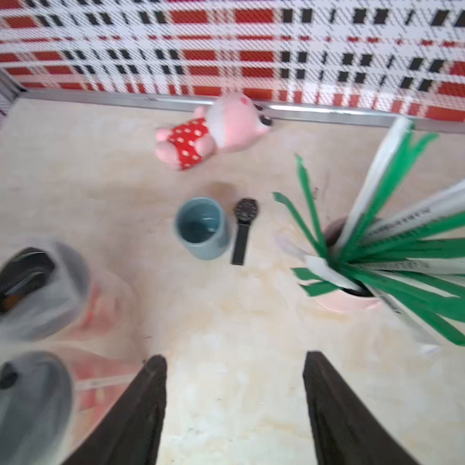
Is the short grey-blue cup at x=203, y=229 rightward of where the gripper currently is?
Nope.
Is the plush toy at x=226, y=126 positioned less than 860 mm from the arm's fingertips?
Yep.
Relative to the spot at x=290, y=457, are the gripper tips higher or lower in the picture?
Higher.
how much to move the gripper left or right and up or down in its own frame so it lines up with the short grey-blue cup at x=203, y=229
52 mm left, then 109 mm down.
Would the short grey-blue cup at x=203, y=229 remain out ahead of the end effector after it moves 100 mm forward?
Yep.
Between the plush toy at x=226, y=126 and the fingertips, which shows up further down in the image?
The fingertips.
